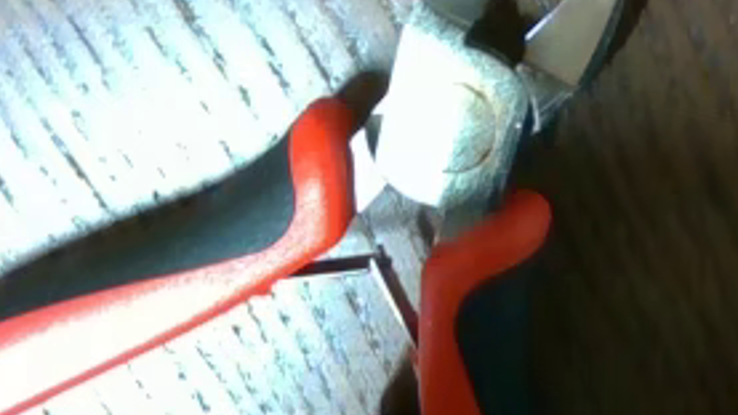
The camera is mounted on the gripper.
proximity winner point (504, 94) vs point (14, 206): point (504, 94)
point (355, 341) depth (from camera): 10 centimeters
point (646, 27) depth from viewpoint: 8 centimeters
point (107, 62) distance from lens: 9 centimeters
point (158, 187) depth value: 10 centimeters
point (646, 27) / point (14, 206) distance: 7 centimeters
